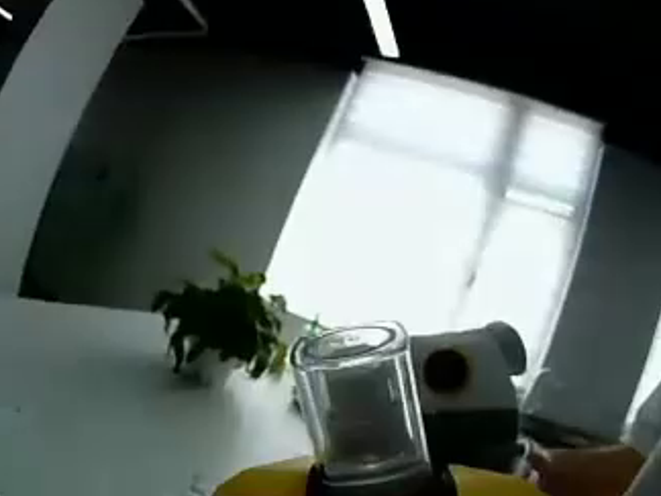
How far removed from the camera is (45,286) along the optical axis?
3.122m

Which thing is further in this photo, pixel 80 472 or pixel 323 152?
pixel 323 152

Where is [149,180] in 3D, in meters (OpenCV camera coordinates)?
(-1.403, -0.525, 3.113)

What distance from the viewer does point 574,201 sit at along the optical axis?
7.873 feet

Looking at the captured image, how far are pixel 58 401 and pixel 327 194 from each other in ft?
7.617

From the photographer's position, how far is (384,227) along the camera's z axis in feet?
8.856

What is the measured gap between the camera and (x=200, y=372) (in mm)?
1101

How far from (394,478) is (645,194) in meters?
2.907

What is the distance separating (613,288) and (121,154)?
372.4 centimetres

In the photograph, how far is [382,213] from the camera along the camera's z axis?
2.720 metres

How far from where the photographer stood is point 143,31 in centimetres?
344.4

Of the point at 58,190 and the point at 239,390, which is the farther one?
the point at 58,190

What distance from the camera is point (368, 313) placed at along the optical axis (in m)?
2.625

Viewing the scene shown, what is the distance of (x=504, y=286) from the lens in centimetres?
243.8

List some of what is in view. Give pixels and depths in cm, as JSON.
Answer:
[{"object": "potted green plant", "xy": [221, 323], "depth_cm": 109.2}]

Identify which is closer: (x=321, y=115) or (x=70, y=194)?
(x=321, y=115)

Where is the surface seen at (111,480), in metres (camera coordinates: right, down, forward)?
(-0.333, 0.330, 0.507)

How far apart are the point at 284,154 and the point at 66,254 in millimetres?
2057
